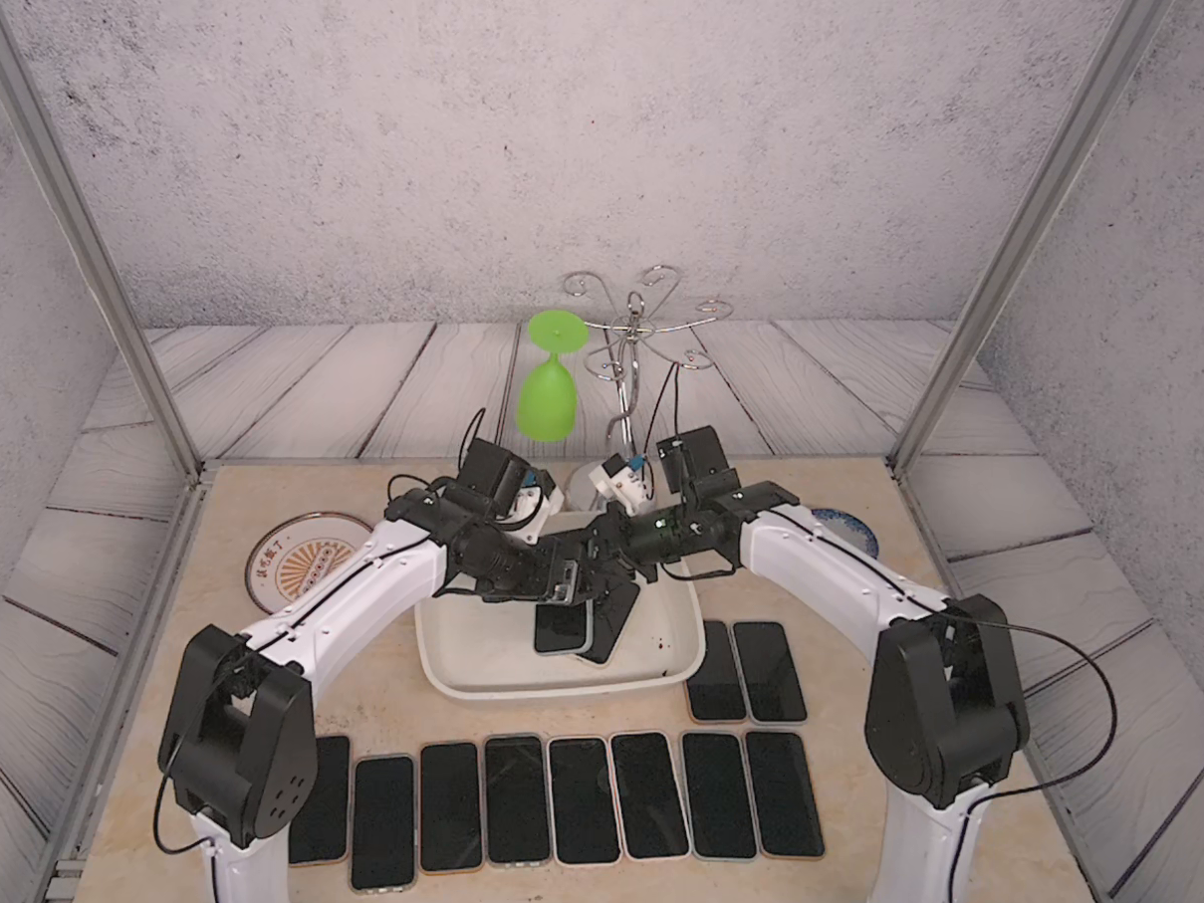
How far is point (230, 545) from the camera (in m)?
1.140
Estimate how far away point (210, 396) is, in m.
1.181
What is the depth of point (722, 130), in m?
0.883
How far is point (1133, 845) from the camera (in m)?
0.822
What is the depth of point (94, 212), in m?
0.950
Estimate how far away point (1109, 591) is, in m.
0.852
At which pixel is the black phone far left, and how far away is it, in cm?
(383, 798), 87.8 cm
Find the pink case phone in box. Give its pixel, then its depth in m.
(764, 647), 1.006 m
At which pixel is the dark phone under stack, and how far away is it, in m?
(715, 692), 0.966 m
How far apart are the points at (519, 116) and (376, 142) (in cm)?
17.1
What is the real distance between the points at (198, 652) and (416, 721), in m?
0.482
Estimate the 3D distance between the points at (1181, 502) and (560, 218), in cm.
74.5
